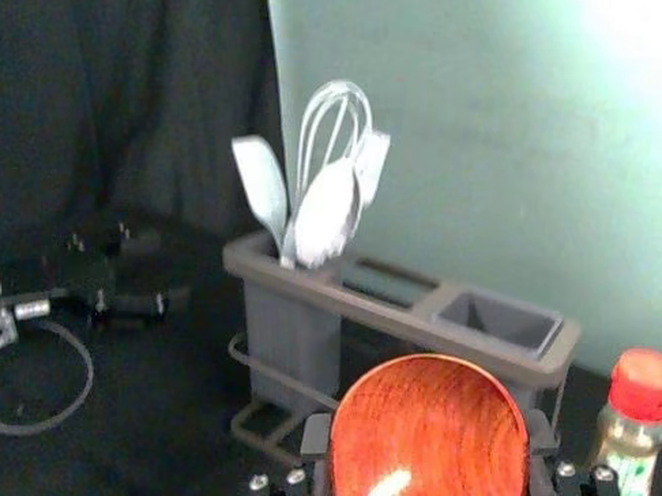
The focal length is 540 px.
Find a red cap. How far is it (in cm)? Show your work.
Location: (644, 384)
Endpoints: (639, 419), (649, 349)
Span in the image = √((649 − 639)² + (419 − 349)²) = 71 px
Physical span ≈ 3.7 cm
Distance from the camera = focal length × physical span / span in the image = 540 × 3.7 / 71 = 28.1 cm
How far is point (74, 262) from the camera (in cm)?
42.6
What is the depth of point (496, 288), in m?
0.920
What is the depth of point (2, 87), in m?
0.727
